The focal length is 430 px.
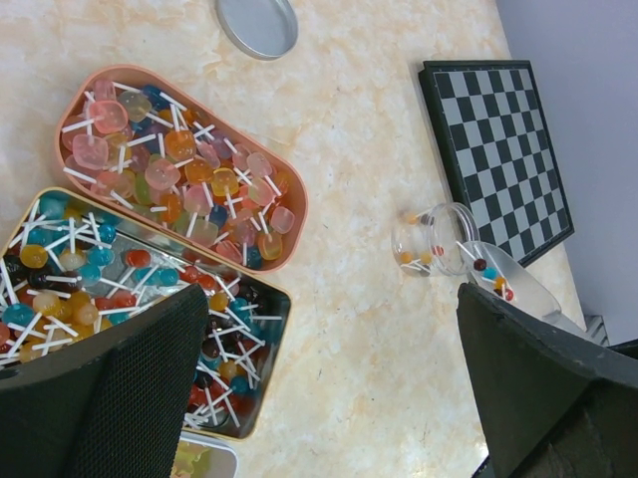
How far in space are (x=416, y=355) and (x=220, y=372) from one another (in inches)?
9.92

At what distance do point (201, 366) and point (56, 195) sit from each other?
15.7cm

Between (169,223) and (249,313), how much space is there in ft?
0.329

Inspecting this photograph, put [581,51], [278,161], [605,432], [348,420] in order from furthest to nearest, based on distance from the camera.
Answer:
[581,51] → [348,420] → [278,161] → [605,432]

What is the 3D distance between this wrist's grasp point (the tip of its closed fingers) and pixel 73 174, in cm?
20.6

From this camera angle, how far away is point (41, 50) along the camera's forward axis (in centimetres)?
30.8

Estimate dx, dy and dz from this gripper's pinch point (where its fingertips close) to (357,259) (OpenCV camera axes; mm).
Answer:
(37, 3, 315)

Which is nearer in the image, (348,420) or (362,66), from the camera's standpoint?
(348,420)

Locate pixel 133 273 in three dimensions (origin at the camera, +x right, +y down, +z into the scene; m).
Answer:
(-0.134, 0.025, 0.313)

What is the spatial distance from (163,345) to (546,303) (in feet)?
1.378

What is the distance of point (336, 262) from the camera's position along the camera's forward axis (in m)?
0.445

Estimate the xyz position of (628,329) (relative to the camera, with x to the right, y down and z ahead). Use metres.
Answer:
(0.579, 0.169, 0.779)

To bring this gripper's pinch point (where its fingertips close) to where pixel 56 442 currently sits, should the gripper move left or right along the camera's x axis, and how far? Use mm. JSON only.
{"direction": "left", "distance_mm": 46}

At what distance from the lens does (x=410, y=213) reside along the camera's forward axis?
528mm

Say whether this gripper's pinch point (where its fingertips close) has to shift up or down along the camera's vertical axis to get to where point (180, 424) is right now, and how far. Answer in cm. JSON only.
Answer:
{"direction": "down", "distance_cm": 3.4}

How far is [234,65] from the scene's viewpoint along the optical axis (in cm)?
40.2

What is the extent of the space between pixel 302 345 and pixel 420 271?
0.599 feet

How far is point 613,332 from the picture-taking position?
0.801m

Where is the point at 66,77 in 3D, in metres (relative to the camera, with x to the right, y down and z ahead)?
(-0.183, -0.117, 0.315)

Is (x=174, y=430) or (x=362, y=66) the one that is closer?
(x=174, y=430)

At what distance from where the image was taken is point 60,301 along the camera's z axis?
0.271 meters

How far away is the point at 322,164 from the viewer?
45.1 centimetres

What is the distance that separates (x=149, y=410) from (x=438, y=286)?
0.477 metres

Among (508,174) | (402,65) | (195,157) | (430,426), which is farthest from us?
(508,174)

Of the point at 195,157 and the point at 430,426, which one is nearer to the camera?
the point at 195,157

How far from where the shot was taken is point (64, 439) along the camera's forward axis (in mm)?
71

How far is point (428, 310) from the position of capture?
522mm
